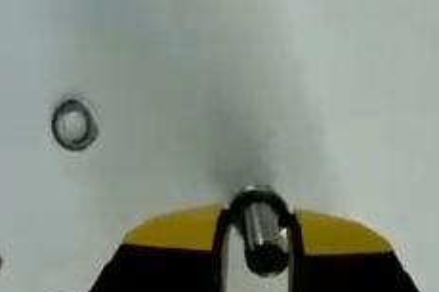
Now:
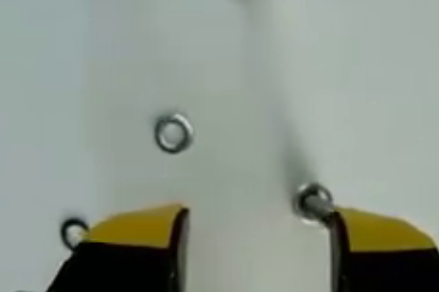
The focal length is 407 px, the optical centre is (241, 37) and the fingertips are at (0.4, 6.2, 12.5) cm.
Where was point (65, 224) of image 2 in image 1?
out of view
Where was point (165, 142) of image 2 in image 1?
[65, 137]
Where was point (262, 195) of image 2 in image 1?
[195, 199]
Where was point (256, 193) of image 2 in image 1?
[187, 197]
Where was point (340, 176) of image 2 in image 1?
[303, 164]
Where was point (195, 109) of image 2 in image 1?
[99, 92]
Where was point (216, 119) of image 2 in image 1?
[126, 102]
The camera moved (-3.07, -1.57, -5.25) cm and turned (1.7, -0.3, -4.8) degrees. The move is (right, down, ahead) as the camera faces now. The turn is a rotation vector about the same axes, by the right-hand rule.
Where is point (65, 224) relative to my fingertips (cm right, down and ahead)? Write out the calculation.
Same point in image 1: out of view, so can't triangulate
Depth by eye ≈ 17.6 cm
Right of the camera ≈ -8.9 cm
Down from the camera ≈ 9.4 cm
From the fingertips = (right, down, depth) − fingertips = (-8.9, 9.4, 17.6) − (0.4, 6.2, 12.5) = (-9.3, 3.2, 5.1) cm
Between the fingers? no
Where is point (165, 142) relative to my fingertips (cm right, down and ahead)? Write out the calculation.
Same point in image 1: (65, 137)
Lens distortion: too large to triangulate
Depth by eye ≈ 19.0 cm
Right of the camera ≈ -3.7 cm
Down from the camera ≈ 5.1 cm
From the fingertips = (right, down, depth) − fingertips = (-3.7, 5.1, 19.0) − (0.4, 6.2, 12.5) = (-4.1, -1.1, 6.5) cm
Between the fingers? no
